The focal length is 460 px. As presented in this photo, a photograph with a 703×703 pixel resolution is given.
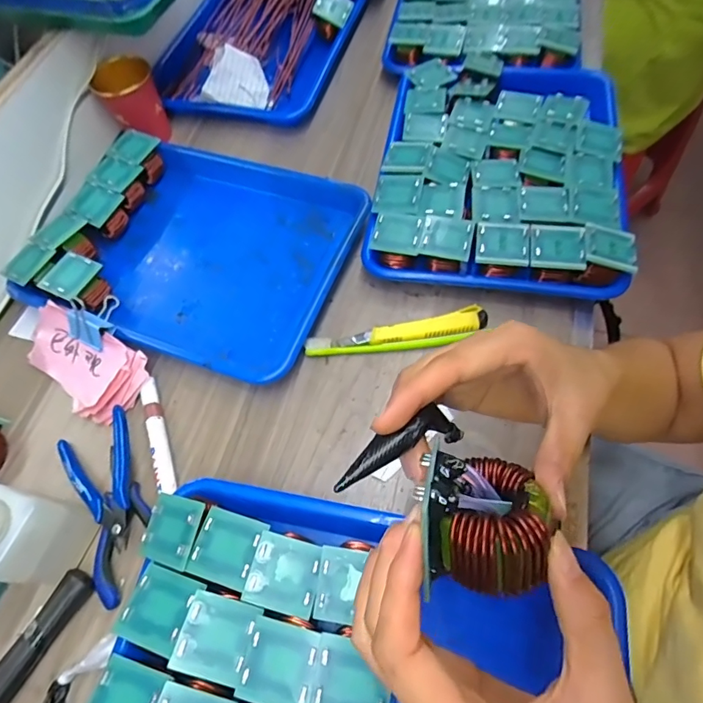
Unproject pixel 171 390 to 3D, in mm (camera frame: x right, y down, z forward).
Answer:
(-169, 36, 432)

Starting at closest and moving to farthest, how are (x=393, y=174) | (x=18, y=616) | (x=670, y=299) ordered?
(x=18, y=616), (x=393, y=174), (x=670, y=299)

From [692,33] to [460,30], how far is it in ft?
2.060

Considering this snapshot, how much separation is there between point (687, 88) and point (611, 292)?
99.6 cm

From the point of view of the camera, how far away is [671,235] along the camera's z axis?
152.8 centimetres

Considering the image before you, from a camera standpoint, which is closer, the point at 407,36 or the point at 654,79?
the point at 407,36

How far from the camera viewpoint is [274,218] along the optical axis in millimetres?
530

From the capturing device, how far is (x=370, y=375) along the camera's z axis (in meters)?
0.428

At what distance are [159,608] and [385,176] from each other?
424 mm

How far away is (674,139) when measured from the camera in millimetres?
1177

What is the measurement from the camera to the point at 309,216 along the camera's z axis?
52.1 centimetres

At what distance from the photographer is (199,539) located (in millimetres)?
321

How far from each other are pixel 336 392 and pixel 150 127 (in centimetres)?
43.7

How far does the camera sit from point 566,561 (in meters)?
0.157

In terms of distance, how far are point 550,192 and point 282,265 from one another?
0.917 feet

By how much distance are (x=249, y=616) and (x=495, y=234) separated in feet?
1.203

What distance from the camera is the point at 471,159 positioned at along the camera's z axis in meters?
0.483

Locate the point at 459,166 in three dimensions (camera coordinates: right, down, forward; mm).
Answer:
(112, -193, 479)

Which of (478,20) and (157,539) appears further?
(478,20)

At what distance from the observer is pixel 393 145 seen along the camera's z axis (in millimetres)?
497

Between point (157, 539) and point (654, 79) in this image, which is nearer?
point (157, 539)

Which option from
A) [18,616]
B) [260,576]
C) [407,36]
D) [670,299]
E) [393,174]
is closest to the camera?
[260,576]

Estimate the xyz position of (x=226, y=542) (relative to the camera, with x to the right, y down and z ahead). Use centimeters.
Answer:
(-8.7, 13.3, 32.2)
